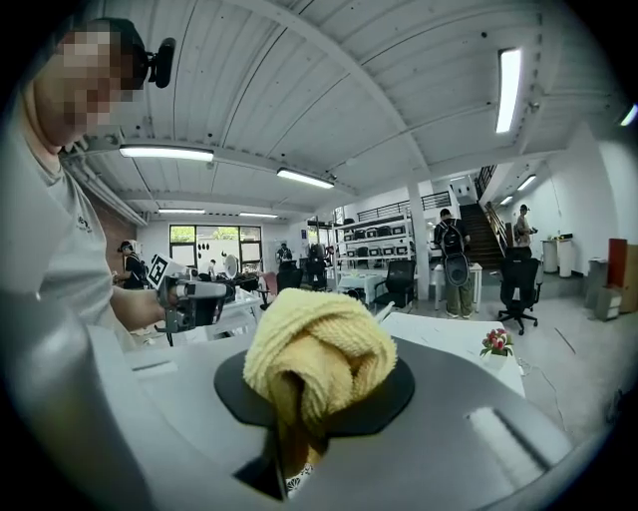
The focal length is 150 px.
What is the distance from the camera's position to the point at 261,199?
13.291 ft

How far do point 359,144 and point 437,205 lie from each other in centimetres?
735.9

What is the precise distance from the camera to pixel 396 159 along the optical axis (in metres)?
2.46

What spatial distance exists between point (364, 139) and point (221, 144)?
2.13m

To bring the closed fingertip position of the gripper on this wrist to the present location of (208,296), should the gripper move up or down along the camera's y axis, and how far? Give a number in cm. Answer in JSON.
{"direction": "down", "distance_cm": 2.8}

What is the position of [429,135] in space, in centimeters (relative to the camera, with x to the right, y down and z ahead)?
(172.1, -180.3, 168.8)

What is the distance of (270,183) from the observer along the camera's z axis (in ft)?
10.45

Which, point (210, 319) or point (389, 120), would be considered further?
point (389, 120)

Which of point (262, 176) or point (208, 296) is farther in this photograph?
point (262, 176)

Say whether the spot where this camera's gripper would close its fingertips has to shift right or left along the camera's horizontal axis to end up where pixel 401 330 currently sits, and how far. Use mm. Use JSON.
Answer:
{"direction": "right", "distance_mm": 460}

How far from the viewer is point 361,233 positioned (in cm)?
355.1

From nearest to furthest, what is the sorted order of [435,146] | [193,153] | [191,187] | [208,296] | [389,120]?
[208,296]
[193,153]
[389,120]
[435,146]
[191,187]

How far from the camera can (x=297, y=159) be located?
2.42 meters

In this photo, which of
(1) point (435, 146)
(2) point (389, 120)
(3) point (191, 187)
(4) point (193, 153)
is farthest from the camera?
(3) point (191, 187)

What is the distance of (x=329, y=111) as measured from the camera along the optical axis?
1.43 metres

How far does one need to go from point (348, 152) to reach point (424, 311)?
123.77 inches

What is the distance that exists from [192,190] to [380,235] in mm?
4458

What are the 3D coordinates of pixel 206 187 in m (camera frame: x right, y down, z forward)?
(-2.555, -1.435, 2.797)

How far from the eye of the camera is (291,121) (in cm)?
155.0

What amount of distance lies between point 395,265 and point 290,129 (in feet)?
8.55

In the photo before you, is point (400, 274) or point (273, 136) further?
point (400, 274)

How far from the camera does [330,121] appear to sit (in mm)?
1602

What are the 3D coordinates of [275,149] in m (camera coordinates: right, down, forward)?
(-0.693, -1.604, 2.073)

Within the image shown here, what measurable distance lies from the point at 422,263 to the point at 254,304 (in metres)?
3.27

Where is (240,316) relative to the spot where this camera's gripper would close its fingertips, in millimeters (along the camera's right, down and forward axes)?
(-883, 702, 1401)

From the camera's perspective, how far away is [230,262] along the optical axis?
1526 millimetres

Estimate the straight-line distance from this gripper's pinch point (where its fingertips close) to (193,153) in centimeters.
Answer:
221.2
